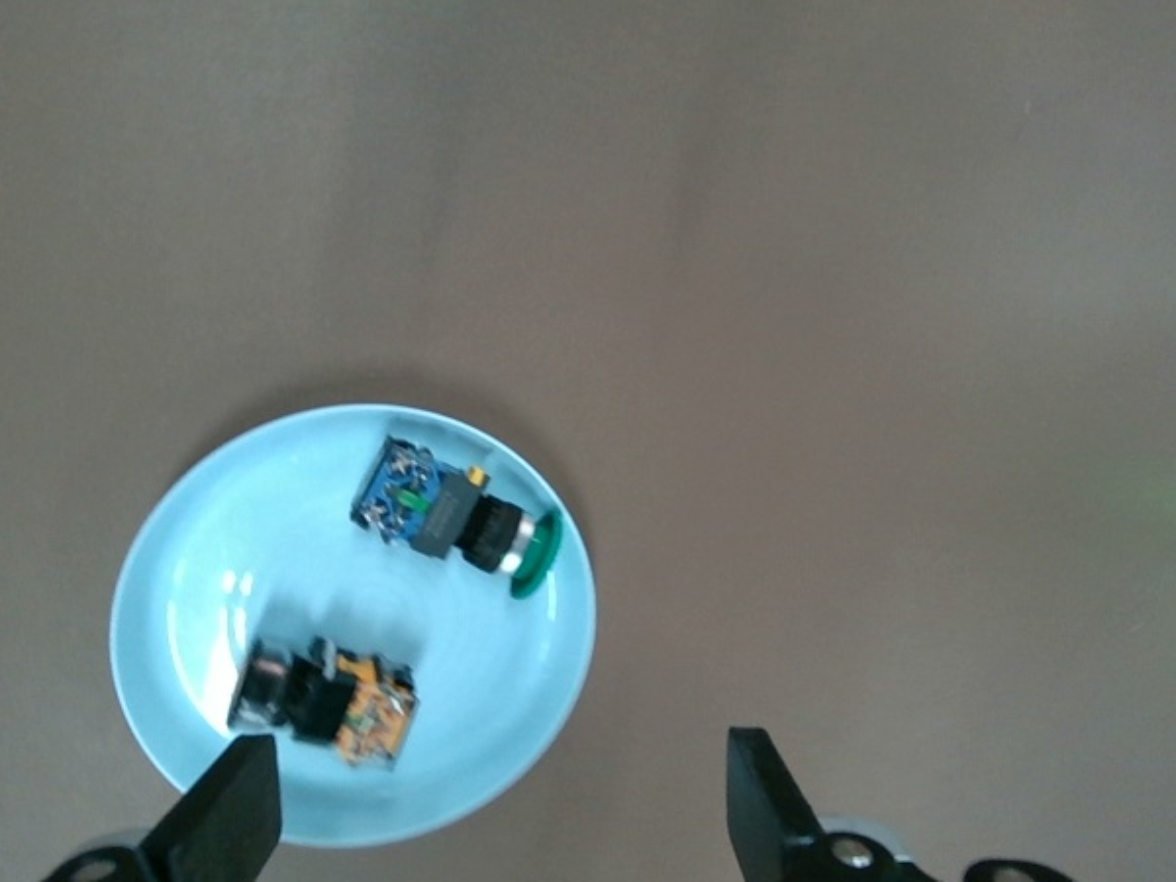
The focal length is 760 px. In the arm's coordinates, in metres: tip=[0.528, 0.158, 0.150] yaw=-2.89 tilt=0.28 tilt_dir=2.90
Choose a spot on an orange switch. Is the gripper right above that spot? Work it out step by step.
Orange switch: at (328, 704)
Spot straight below the gripper: (443, 553)
Gap right in the image: about -0.048 m
Gap up in the image: about -0.057 m
Image right, in the arm's axes = (cos(yaw), sin(yaw)) = (cos(-2.89), sin(-2.89)) = (-0.969, -0.249)
Image up, in the arm's axes = (-sin(yaw), cos(yaw)) = (0.249, -0.969)
Move = gap right * image right + gap up * image up = -0.048 * (-0.969, -0.249) + (-0.057) * (0.249, -0.969) = (0.032, 0.067) m
Target = tip + move = (0.528, 0.158) + (0.032, 0.067) = (0.560, 0.225) m
Length of the move = sqrt(0.032^2 + 0.067^2) = 0.074 m
Lined up (within 0.02 m)? 0.074 >= 0.02, so no
